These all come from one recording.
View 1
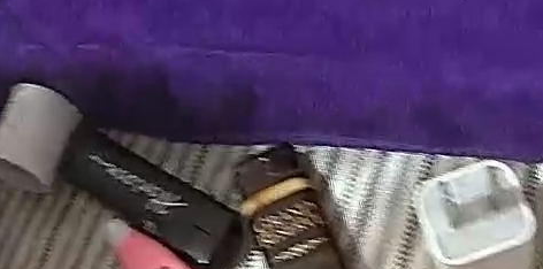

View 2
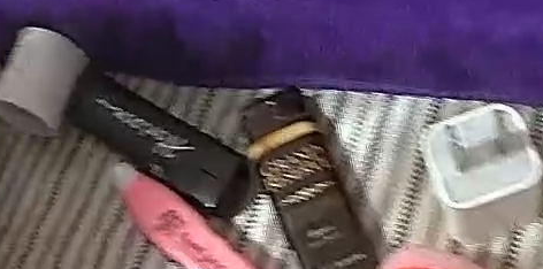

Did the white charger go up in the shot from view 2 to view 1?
No
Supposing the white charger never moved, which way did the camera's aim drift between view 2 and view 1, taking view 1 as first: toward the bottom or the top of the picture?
The bottom
